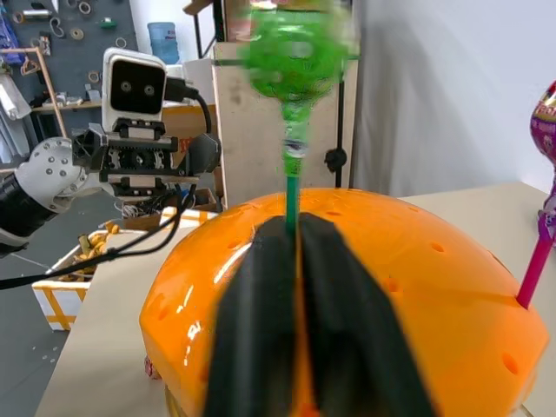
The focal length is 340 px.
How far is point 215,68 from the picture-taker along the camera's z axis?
0.91 meters

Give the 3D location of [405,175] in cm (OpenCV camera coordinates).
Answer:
(42.8, -9.3, 108.5)

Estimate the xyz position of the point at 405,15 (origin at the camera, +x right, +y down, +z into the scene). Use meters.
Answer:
(0.370, -0.524, 0.933)

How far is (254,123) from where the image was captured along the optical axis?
96.8 centimetres

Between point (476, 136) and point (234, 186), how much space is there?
0.65 metres

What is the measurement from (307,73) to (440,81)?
0.94 metres

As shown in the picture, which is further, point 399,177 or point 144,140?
point 399,177

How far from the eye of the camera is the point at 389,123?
1.11m

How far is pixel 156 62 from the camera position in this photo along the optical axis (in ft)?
0.91

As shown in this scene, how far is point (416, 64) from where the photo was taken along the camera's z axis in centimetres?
93.5

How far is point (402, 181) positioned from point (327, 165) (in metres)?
0.25

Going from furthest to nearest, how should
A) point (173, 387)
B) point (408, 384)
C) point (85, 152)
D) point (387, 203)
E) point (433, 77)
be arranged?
point (433, 77), point (85, 152), point (387, 203), point (173, 387), point (408, 384)

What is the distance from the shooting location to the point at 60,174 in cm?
32.4

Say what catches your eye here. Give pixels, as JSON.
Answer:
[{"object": "domed orange lid", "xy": [417, 287]}]

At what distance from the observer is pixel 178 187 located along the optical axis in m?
0.30

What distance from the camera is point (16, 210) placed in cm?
32.7

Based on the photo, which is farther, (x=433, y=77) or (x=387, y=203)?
(x=433, y=77)

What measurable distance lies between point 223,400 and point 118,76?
0.27 metres
